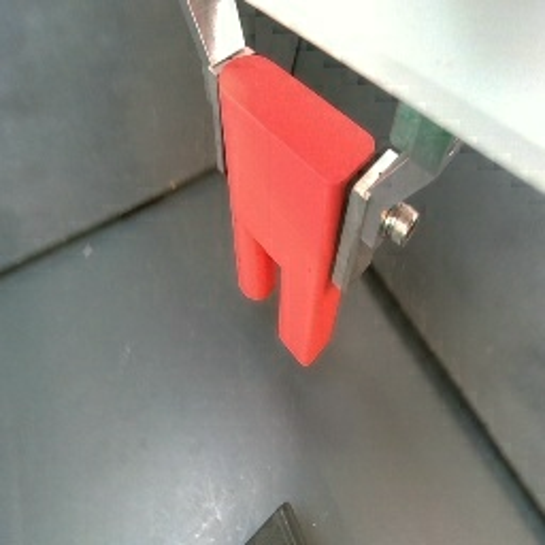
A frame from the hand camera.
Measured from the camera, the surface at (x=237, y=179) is 15.3 cm away.
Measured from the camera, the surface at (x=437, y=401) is 21.1 cm away.
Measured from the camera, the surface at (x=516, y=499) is 18.7 cm away.
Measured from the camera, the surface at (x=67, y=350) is 22.7 cm away.
